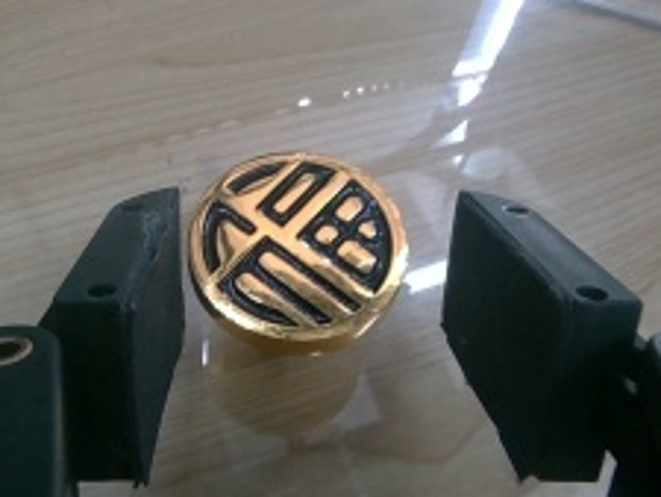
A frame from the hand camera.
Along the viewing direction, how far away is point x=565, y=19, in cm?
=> 17.9 cm
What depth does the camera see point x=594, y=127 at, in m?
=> 0.159 m
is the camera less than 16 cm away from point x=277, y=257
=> yes
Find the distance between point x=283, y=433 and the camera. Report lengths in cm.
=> 11.4 cm
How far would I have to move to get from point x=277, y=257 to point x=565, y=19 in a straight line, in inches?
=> 5.0 in
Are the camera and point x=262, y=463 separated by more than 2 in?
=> yes
